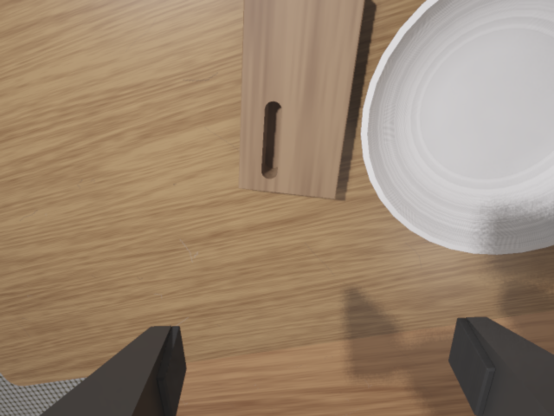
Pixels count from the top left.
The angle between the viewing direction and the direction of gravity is 29°.
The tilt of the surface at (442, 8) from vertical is 37°.
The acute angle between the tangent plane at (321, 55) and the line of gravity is 90°.
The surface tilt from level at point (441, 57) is 26°.
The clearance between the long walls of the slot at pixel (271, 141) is 0.009 m.
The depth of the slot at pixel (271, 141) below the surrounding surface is 0.017 m.
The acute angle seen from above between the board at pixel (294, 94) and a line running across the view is 86°.
